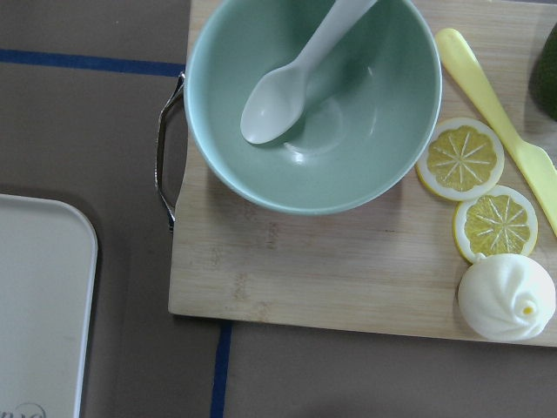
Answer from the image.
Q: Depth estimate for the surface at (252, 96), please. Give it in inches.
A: 9.9 inches.
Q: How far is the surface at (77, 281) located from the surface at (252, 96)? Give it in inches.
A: 7.6 inches.
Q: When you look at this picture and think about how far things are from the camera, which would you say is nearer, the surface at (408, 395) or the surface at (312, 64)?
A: The surface at (312, 64).
